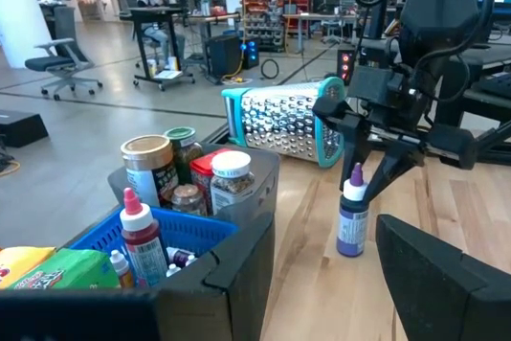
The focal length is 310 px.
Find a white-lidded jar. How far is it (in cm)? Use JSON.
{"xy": [233, 179], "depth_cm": 35.6}
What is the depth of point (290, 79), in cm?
405.7
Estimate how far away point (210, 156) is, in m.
0.433
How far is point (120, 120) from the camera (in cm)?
309.1
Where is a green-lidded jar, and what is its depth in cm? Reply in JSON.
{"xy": [182, 134], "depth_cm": 43.0}
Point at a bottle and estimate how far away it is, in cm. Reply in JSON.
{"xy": [141, 236], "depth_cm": 29.6}
